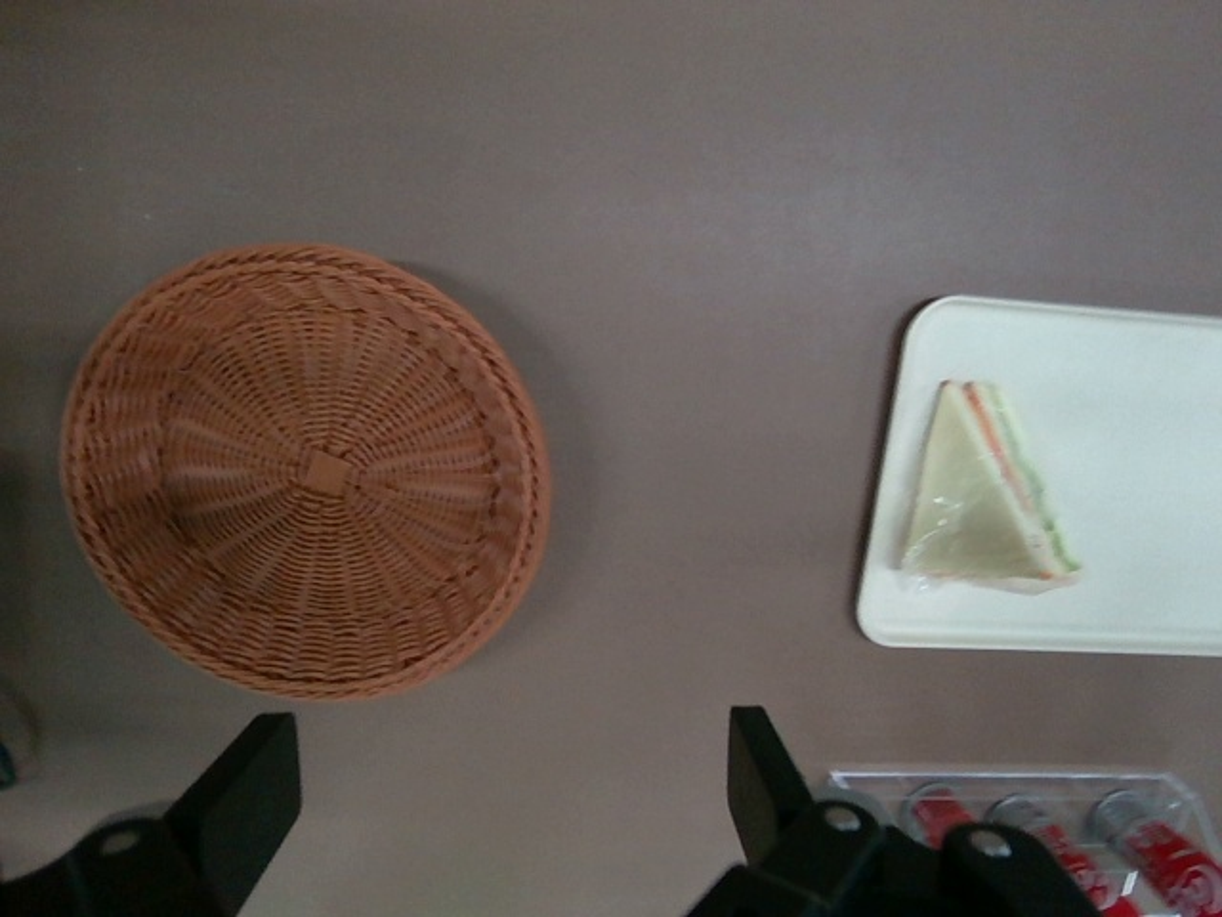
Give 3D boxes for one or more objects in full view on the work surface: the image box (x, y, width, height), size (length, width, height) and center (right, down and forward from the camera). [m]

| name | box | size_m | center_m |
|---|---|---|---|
| brown wicker basket | [63, 246, 487, 453] | [0.285, 0.284, 0.053] | [-0.186, 0.014, 0.485] |

